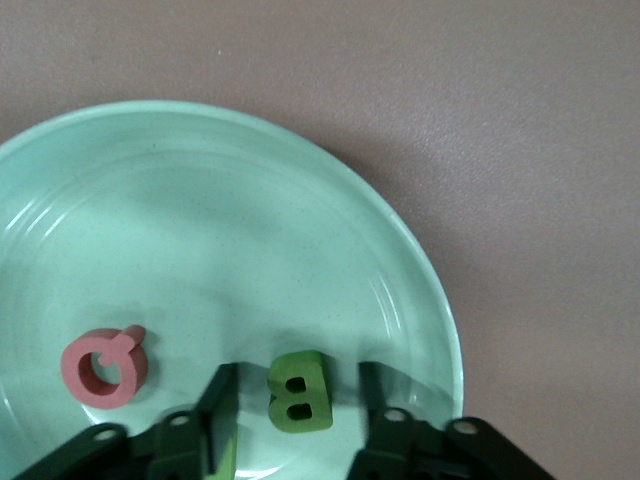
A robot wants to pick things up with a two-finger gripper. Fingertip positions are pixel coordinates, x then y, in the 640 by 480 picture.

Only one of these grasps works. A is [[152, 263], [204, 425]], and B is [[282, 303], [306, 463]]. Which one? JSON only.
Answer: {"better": "B", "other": "misses"}

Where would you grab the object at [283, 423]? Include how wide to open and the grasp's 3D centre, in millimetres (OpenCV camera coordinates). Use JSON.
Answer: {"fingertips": [[240, 390], [358, 382]], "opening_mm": 46, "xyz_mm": [-9, 56, 150]}

